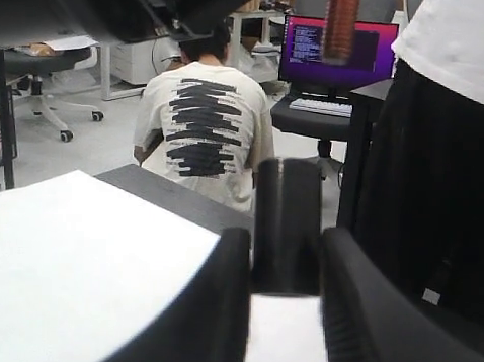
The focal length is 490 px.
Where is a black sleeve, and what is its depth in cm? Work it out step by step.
Position in the image: (288, 204)
Edges: (285, 296), (288, 158)
Span in the image = √((288 − 285)² + (296 − 158)²) = 138 px
True span ≈ 3.2 cm
Distance = focal length × true span ÷ span in the image = 490 × 3.2 ÷ 138 = 11.4 cm
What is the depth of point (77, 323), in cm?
44.6
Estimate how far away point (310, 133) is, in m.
2.098
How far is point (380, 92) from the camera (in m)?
1.412
